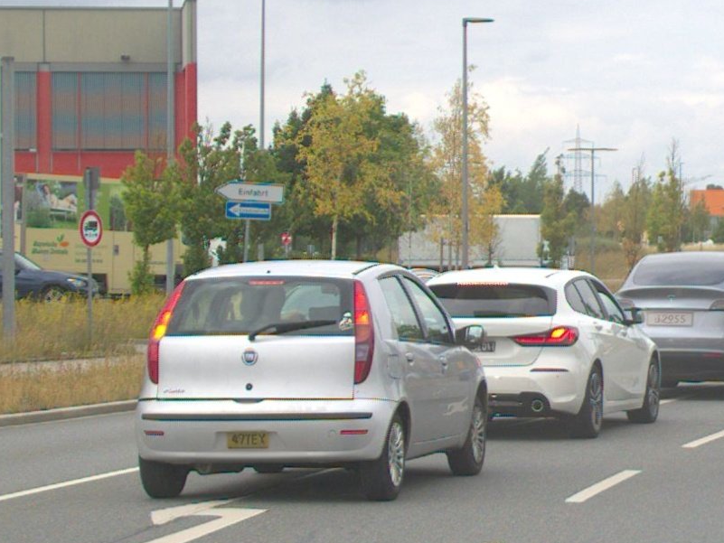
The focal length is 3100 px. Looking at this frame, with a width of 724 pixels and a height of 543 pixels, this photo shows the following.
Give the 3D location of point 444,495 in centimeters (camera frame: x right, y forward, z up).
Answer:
(52, 1966, -141)

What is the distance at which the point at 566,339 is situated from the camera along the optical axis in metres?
25.5

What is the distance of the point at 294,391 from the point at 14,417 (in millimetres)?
11864

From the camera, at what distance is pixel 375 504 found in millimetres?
18837

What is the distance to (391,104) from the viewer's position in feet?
218

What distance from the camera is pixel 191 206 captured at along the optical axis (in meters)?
73.3

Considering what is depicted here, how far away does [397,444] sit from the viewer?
60.8 feet

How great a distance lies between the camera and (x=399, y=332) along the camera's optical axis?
18.6 m

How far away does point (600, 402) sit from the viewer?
25477 millimetres

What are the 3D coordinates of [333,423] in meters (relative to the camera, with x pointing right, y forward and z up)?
(-0.17, 18.46, -0.90)

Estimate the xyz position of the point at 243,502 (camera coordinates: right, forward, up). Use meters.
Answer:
(-0.71, 18.78, -1.39)

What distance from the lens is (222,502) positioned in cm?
1894

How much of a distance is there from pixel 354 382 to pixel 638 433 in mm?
8656

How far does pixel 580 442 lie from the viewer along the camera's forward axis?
25398 millimetres

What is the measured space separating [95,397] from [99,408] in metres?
0.64
